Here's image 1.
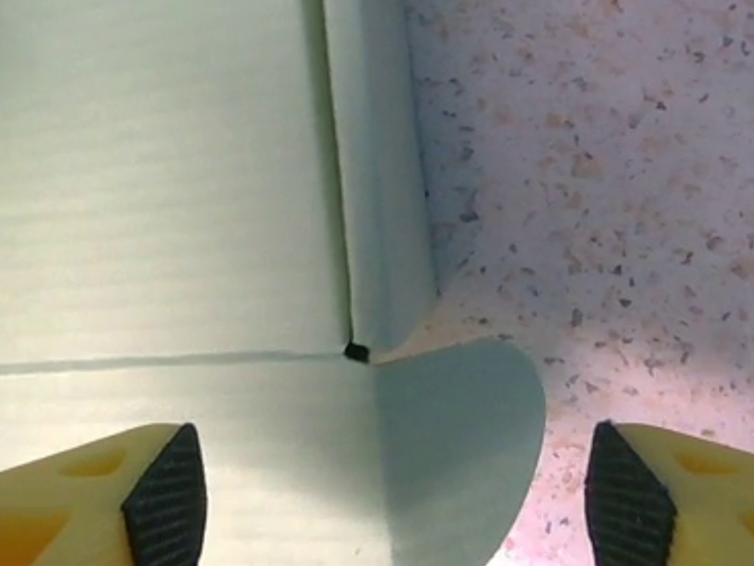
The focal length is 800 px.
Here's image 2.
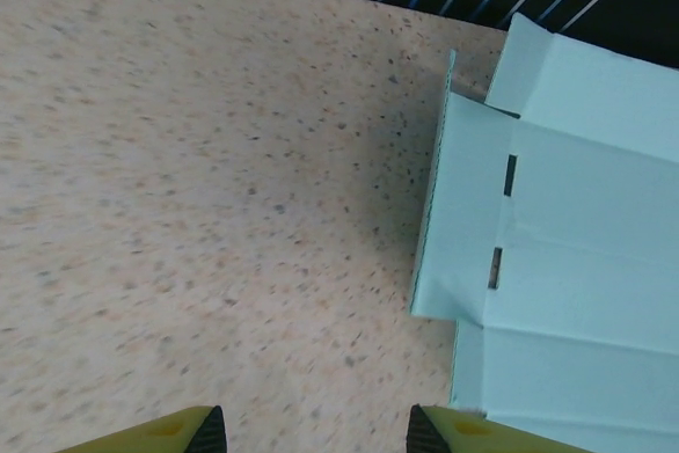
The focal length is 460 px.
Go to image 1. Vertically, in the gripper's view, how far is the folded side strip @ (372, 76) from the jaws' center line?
3.2 cm up.
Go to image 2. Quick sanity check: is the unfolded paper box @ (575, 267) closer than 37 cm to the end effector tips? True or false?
True.
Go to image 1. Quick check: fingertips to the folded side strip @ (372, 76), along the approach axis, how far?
Approx. 4.3 cm.
